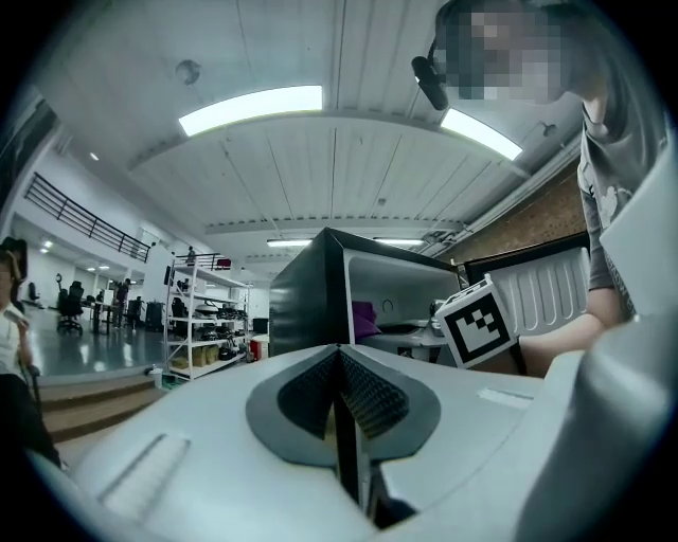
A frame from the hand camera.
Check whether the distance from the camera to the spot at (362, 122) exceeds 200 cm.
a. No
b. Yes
a.
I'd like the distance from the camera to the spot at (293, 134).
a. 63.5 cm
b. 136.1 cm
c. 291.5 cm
b.
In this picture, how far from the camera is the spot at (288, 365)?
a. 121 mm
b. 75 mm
b.
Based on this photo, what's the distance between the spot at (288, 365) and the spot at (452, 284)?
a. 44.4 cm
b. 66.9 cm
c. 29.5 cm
a.
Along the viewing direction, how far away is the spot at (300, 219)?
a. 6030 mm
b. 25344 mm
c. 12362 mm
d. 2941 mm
d.
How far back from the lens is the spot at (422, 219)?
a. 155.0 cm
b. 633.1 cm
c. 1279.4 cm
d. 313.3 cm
d.
